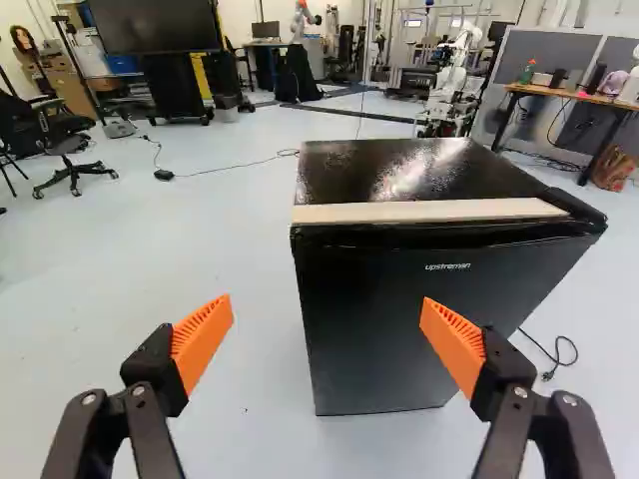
Query: Does the gap between the lens and the spot at (194,247) exceed 10 ft? Write 1 for yes and 0 for no.
Result: 0
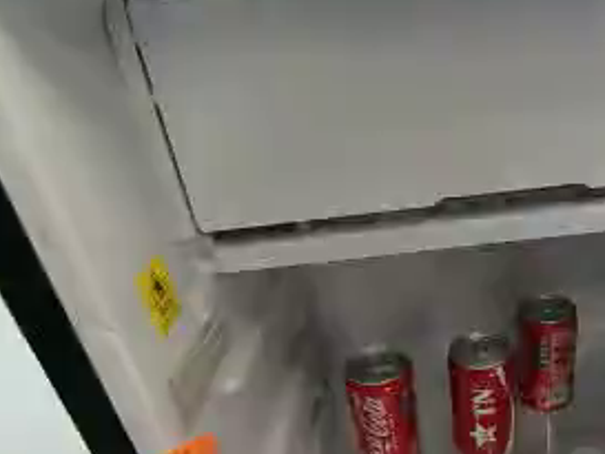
Query: Does the gap between the lens and the spot at (76,377) exceed 0.5 ft? Write 1 for yes and 0 for no.
Result: 1
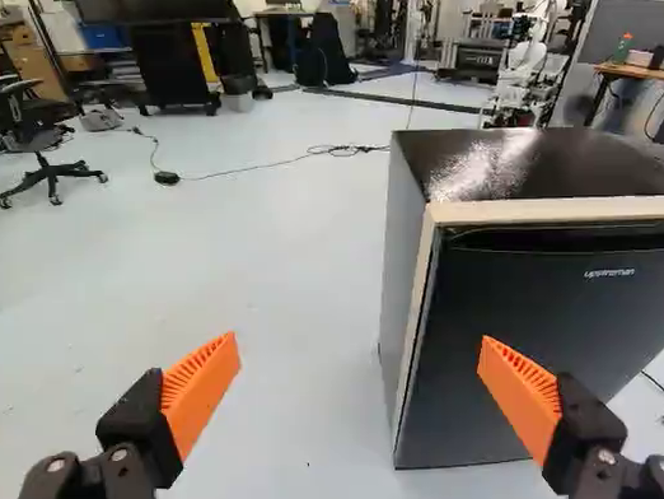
Query: Does the gap between the lens and the spot at (286,483) exceed 2 ft? Write 1 for yes and 0 for no.
Result: 1
